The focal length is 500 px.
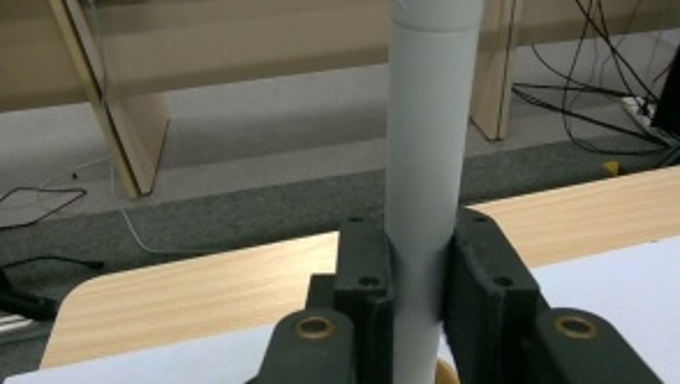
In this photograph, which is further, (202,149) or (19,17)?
(202,149)

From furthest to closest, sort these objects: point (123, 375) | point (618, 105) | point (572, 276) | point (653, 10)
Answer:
point (618, 105) > point (653, 10) > point (572, 276) > point (123, 375)

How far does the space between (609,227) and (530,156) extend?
1315 mm

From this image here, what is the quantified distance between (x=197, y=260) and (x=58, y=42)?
122.3 centimetres

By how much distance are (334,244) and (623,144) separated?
5.149 feet

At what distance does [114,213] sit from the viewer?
5.193ft

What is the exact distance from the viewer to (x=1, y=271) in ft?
3.661

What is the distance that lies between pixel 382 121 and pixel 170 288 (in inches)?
65.05

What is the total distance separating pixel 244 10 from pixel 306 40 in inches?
7.41

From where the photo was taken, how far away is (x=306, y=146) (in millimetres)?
1839

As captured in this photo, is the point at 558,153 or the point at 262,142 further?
the point at 262,142

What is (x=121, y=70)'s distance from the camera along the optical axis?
143.5cm

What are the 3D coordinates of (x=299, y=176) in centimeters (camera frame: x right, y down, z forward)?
(-13.0, -4.8, 167.0)

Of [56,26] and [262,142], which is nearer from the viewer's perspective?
[56,26]

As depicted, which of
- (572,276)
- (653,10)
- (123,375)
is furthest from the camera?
(653,10)

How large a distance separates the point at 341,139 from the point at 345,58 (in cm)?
39.1

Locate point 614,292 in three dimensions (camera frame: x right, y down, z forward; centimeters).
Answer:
(16.6, 6.1, 29.0)

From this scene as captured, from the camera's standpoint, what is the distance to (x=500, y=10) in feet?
4.852

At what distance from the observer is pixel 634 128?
165.7cm

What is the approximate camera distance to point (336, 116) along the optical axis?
6.620 feet

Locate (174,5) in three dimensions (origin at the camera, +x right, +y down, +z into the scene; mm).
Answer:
(-427, -483, 1352)

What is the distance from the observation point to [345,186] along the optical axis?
5.270ft

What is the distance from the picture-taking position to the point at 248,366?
27.3cm
